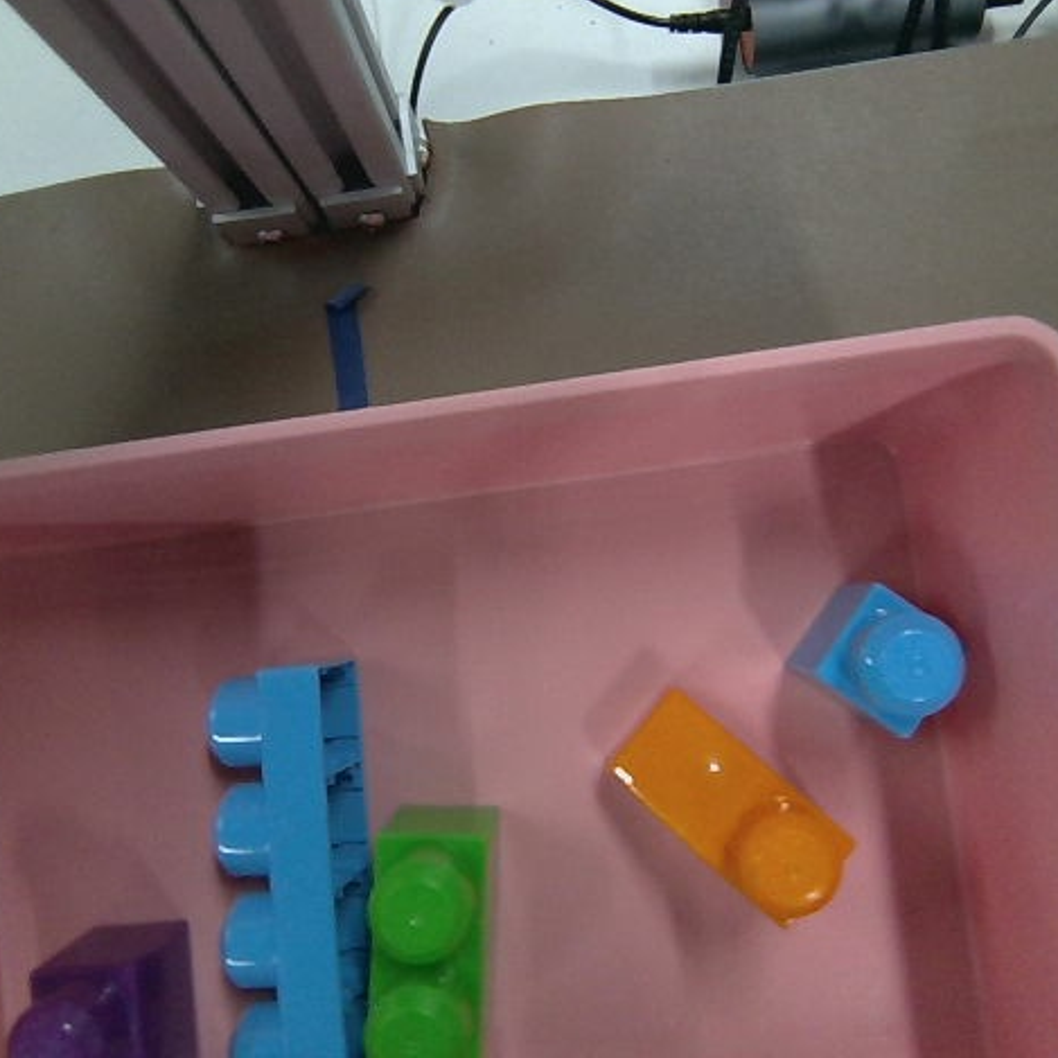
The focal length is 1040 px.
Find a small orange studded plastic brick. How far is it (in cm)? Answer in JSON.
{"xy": [732, 808], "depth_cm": 28.4}
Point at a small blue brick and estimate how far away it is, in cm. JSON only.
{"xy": [871, 646], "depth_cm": 27.0}
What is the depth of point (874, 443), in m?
0.329
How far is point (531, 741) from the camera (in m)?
0.327
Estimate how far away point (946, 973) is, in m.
0.316
